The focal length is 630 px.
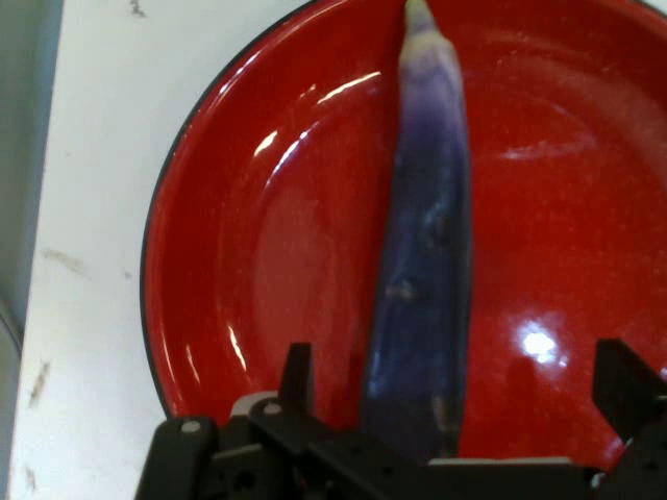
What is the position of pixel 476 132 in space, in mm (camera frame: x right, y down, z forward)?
(61, -50, 272)

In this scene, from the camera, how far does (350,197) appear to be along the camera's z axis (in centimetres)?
27.3

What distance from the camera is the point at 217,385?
24.9 centimetres

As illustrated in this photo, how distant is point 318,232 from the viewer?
27.1 cm

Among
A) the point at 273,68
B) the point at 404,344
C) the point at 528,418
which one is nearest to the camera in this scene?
the point at 404,344

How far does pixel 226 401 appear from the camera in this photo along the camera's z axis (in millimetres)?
248

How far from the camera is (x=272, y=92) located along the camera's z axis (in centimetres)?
27.0

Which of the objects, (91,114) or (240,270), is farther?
(91,114)

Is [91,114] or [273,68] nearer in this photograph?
[273,68]

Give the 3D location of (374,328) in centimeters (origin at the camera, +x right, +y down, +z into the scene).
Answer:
(1.5, 2.9, 22.8)

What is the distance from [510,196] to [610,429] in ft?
0.32

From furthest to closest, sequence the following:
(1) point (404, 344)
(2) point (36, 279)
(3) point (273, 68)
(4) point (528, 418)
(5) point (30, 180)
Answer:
(5) point (30, 180)
(2) point (36, 279)
(3) point (273, 68)
(4) point (528, 418)
(1) point (404, 344)

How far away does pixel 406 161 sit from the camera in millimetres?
239

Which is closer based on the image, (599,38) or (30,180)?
(599,38)

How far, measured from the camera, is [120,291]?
28.1cm

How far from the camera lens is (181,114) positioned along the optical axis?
297mm

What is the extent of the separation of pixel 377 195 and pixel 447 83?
0.184 ft

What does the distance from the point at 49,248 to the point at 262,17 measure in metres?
0.15

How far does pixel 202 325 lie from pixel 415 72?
131 mm

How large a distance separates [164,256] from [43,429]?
0.317ft

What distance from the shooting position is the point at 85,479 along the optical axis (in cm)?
26.4

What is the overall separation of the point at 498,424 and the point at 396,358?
0.06 m

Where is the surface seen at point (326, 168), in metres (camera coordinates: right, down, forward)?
(-0.003, -0.036, 0.277)
